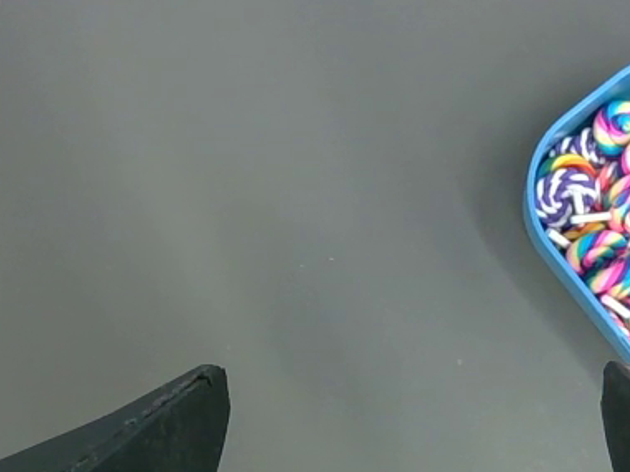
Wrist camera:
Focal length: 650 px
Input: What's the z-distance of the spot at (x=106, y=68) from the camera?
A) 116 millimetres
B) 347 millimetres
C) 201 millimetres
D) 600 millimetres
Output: B
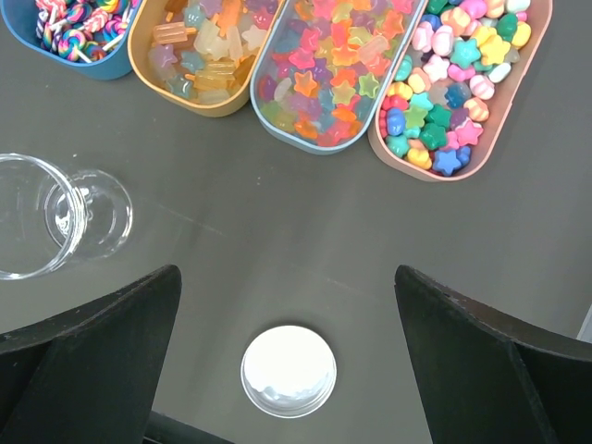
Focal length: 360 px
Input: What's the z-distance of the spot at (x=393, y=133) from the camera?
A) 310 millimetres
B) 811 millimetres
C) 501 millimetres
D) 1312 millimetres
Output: A
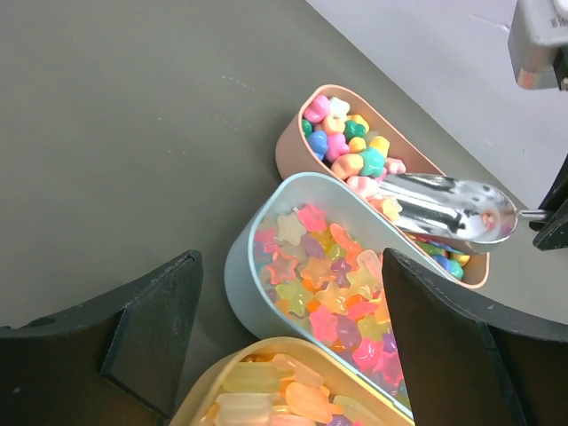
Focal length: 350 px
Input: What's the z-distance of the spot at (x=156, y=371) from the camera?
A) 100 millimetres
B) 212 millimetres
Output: A
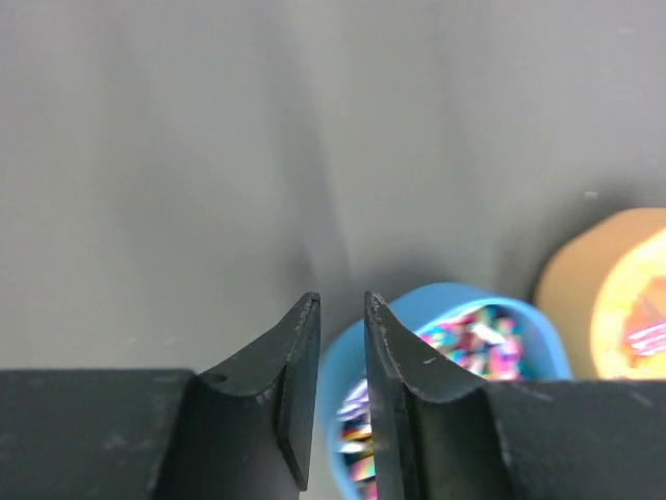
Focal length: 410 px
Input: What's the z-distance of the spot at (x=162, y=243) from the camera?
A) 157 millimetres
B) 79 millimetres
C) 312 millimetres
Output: A
